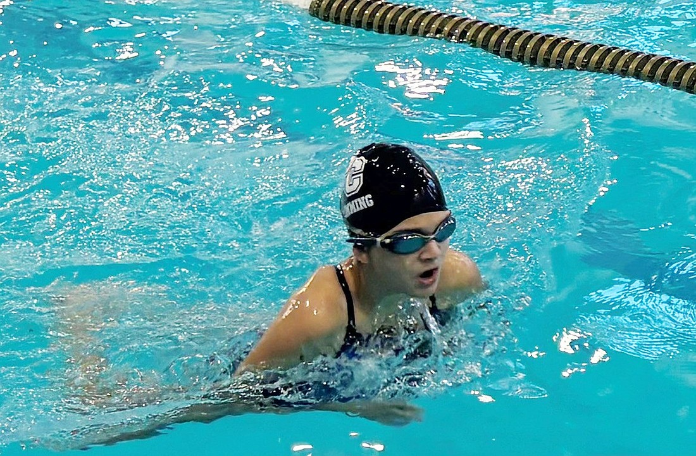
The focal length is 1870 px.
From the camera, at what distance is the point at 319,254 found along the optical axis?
8.29 metres

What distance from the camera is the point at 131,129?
10289mm

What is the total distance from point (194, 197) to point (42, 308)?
1496 mm

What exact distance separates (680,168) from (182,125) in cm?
276

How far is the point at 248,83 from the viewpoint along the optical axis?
36.9 ft

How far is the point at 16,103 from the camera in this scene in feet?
35.7

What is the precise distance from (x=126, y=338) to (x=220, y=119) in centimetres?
335

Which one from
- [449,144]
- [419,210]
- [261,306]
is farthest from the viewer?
[449,144]

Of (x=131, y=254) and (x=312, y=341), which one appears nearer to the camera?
(x=312, y=341)

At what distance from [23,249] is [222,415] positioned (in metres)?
2.36

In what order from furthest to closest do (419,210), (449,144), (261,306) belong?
(449,144)
(261,306)
(419,210)

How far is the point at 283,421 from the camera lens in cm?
644

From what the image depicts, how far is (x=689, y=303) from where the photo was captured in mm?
7656

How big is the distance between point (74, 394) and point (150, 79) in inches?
194

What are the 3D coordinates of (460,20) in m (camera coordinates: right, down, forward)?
(0.76, -1.39, 12.59)

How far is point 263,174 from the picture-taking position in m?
9.46

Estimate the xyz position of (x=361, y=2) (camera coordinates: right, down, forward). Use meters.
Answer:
(0.10, -1.60, 13.35)

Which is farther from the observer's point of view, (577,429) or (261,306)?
(261,306)

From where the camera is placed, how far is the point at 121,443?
6.29 metres

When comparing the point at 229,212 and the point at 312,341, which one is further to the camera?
the point at 229,212

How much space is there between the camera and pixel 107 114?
1059 centimetres

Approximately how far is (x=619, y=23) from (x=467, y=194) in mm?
4139

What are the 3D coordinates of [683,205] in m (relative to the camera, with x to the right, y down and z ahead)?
(1.60, -0.11, 8.95)
